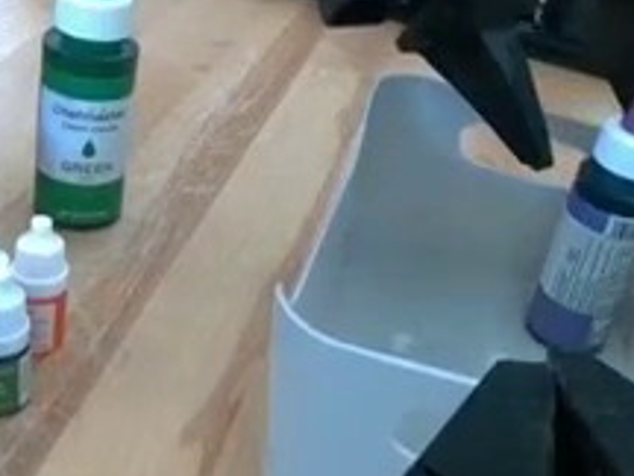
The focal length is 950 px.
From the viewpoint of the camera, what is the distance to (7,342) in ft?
0.973

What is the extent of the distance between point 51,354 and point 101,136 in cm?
9.1

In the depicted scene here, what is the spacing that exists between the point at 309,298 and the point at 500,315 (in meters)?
0.108

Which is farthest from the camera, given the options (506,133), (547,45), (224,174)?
(547,45)

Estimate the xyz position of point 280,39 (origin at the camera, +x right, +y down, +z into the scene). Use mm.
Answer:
(-22, -129, 627)

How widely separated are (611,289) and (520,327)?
1.77 inches

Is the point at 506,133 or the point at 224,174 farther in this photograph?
the point at 224,174

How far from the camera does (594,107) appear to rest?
0.638 meters

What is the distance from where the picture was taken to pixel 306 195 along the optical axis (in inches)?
18.13

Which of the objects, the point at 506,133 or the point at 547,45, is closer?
the point at 506,133

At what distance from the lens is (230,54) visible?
591 mm

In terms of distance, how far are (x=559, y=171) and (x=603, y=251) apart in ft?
0.204

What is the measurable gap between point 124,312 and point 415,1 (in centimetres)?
15.9

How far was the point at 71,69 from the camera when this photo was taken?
36.9 cm

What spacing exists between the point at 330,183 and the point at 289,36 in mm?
193

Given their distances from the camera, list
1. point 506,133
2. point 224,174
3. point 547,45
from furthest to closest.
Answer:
1. point 547,45
2. point 224,174
3. point 506,133

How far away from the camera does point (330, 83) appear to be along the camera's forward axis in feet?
1.908

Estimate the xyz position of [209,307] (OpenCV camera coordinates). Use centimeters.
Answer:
(-3.9, 2.6, 37.5)

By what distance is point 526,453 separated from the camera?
0.249 ft

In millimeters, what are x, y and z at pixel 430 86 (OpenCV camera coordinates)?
(48, -63, 390)

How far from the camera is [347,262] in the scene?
0.413 m

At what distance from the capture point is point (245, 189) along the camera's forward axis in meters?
0.456
